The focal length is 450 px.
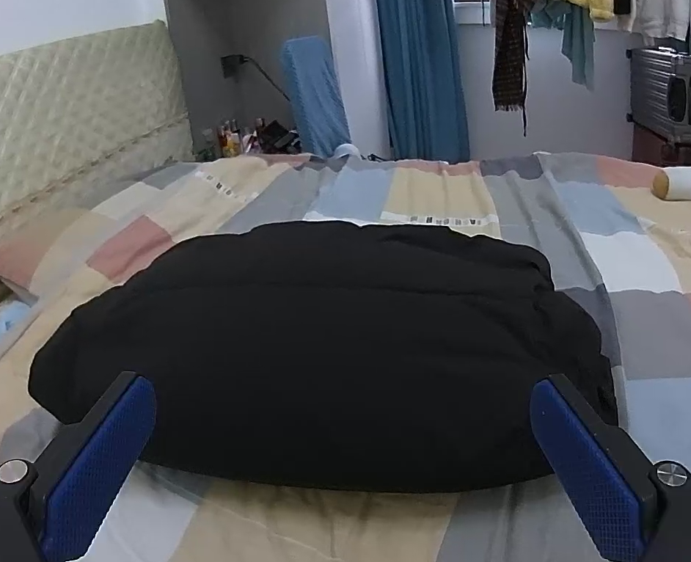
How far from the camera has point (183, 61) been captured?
51.73 inches

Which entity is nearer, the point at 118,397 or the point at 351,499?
the point at 118,397

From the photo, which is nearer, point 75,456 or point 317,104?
point 75,456

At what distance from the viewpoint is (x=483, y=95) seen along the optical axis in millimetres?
2155

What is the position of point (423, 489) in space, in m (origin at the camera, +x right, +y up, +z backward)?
(0.061, -0.163, -0.321)

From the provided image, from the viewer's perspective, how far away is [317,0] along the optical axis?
1385 millimetres

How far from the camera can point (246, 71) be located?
62.97 inches

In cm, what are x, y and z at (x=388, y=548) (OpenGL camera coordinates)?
(3.6, -22.1, -32.4)

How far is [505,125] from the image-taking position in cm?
221.3

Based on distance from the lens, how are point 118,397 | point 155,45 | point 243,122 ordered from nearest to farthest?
1. point 118,397
2. point 155,45
3. point 243,122

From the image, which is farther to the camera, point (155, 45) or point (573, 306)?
point (155, 45)

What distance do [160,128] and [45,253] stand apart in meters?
0.637

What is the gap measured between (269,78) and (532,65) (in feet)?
4.485

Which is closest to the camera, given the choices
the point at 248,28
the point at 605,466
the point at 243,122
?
the point at 605,466

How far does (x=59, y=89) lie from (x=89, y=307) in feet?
2.594

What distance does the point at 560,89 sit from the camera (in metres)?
2.017

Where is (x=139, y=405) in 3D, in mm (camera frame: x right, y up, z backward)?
(-53, -33, -104)

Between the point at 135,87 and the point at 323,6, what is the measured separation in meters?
0.742

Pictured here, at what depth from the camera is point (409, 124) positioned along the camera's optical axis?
2223 millimetres

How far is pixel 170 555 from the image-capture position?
325mm

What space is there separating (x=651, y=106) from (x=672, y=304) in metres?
1.719

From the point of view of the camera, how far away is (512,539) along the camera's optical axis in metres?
0.309

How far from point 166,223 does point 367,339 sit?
665 mm
